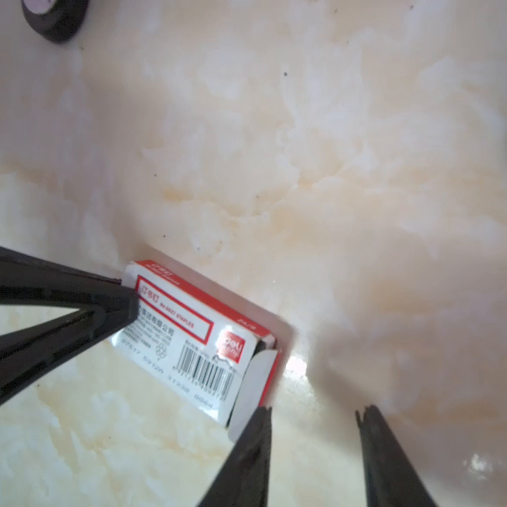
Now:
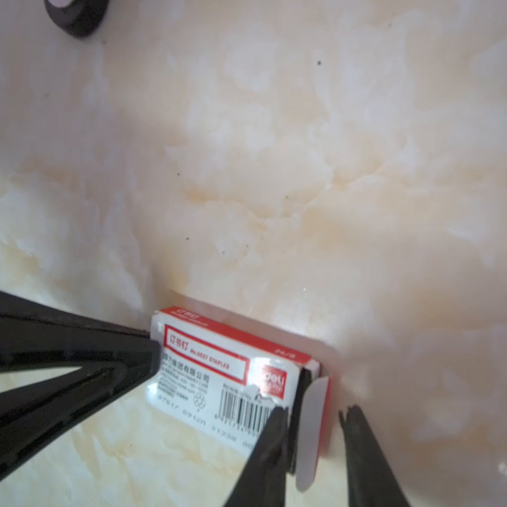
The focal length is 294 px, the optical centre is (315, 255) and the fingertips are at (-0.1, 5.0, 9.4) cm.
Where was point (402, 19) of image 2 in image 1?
[358, 37]
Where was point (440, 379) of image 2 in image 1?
[394, 359]
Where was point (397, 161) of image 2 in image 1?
[355, 164]
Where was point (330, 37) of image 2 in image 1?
[295, 51]
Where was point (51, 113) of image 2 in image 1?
[28, 115]
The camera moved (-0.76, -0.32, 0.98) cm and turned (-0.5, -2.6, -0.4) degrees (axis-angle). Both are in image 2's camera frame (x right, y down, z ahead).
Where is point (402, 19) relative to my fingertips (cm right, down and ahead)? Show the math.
Match in image 1: (358, 37)
Lens distortion: small
Without the rotation = (358, 37) rotated by (0.5, 2.6, 0.4) degrees = (374, 32)
Parallax in x = 374 − 402 = -28 px
Pixels from centre = 374 − 315 = 59 px
Depth = (focal length × move right − pixels from centre × move ahead) / parallax = (294 × (-0.76) − 59 × 0.98) / (-28) = (-223.44 − 57.82) / (-28) = -281.26 / (-28) = 10.0 cm
Right of the camera ≈ 3.0 cm
Down from the camera ≈ -7.5 cm
Offset = (right, down, depth) − fingertips = (3.0, -7.5, 10.0) − (-0.1, 5.0, 9.4) = (3.1, -12.5, 0.6) cm
Between the fingers? no
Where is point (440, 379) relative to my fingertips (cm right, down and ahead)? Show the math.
Match in image 1: (394, 359)
Lens distortion: small
Without the rotation = (394, 359) rotated by (0.5, 2.6, 0.4) degrees = (407, 358)
Parallax in x = 407 − 440 = -33 px
Pixels from centre = 407 − 315 = 92 px
Depth = (focal length × move right − pixels from centre × move ahead) / parallax = (294 × (-0.76) − 92 × 0.98) / (-33) = (-223.44 − 90.16) / (-33) = -313.6 / (-33) = 9.5 cm
Right of the camera ≈ 4.0 cm
Down from the camera ≈ 3.7 cm
Offset = (right, down, depth) − fingertips = (4.0, 3.7, 9.5) − (-0.1, 5.0, 9.4) = (4.1, -1.3, 0.1) cm
Between the fingers? maybe
